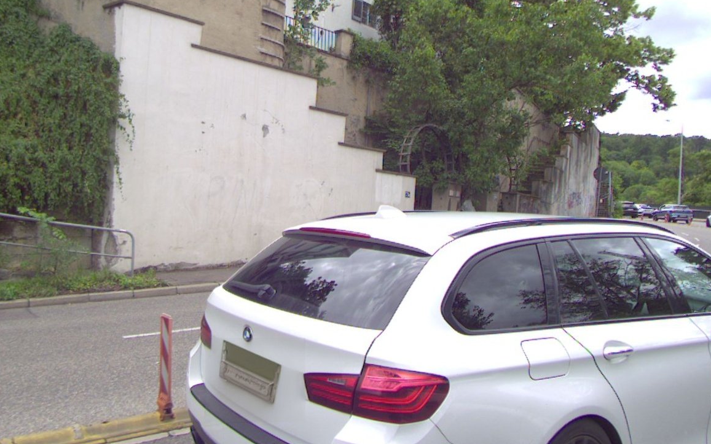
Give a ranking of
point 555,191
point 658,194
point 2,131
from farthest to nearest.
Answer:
1. point 658,194
2. point 555,191
3. point 2,131

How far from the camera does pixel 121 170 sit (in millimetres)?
11386

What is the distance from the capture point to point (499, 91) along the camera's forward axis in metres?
17.6

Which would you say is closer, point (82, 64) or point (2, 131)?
point (2, 131)

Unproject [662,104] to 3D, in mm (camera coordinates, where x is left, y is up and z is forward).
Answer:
(-14611, 5543, 31531)

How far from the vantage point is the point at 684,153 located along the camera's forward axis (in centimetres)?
8299

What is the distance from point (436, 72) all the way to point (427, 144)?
400 cm

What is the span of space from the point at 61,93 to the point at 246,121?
4040 millimetres

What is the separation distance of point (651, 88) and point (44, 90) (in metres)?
28.0

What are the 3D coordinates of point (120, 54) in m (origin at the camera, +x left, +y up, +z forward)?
(4.59, 3.13, 11.21)

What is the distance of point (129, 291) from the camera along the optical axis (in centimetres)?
999

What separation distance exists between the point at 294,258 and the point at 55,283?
350 inches

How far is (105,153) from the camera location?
442 inches

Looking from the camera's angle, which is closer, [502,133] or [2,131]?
[2,131]

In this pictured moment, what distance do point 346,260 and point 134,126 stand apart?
34.7ft

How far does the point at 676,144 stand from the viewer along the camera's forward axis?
81.5 meters

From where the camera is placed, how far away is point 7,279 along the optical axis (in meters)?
9.09

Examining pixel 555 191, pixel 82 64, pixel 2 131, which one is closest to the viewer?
pixel 2 131

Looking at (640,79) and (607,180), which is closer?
(640,79)

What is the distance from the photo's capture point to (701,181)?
72.0m

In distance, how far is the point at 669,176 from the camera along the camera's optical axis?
8348cm

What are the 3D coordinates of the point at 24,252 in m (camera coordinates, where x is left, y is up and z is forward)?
(6.20, -0.56, 10.64)

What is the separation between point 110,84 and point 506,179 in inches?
636
